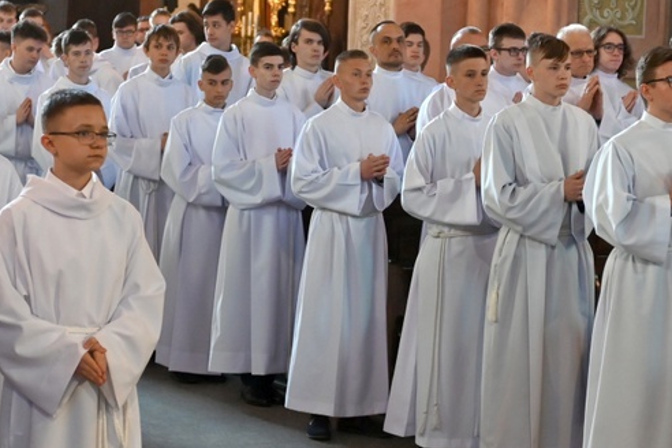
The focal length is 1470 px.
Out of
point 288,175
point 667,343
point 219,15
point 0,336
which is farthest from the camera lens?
point 219,15

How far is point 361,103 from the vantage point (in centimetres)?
783

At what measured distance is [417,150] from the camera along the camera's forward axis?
23.4 feet

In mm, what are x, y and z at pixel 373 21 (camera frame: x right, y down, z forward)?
(315, -1701, 12327)

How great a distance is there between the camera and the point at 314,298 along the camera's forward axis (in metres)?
7.68

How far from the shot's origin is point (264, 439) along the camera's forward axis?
755cm

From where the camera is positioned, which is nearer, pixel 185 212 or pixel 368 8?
pixel 185 212

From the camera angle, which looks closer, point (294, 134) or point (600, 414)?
point (600, 414)

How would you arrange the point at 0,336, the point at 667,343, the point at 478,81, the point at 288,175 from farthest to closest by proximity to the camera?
1. the point at 288,175
2. the point at 478,81
3. the point at 667,343
4. the point at 0,336

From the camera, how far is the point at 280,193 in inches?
331

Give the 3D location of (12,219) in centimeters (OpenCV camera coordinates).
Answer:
(-99, -1, 457)

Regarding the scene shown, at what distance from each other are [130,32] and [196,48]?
65.2 inches

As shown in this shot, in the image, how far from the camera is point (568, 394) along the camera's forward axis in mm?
6550

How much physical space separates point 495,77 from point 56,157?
15.0ft

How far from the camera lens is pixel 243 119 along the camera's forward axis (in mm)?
8604

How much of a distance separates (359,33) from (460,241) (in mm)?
5774

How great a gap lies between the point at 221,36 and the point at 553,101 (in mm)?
4465

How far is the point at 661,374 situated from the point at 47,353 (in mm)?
2592

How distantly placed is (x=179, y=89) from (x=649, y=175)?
457 centimetres

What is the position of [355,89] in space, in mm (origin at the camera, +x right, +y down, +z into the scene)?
(104, -707, 7735)

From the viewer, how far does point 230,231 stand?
28.3 ft

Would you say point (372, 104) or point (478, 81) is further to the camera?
point (372, 104)

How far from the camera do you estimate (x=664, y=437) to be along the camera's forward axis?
19.1 ft
